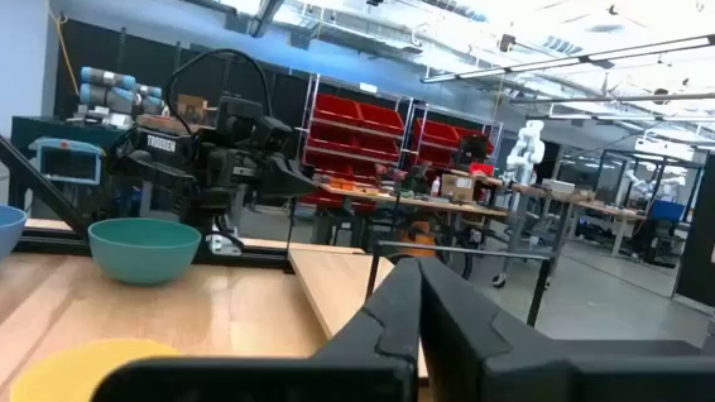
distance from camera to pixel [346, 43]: 5.1 metres
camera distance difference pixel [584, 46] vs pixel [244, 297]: 4.1 metres
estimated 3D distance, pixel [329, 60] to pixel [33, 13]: 2.9 metres
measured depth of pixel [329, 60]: 5.1 metres
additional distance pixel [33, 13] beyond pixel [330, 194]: 0.5 metres
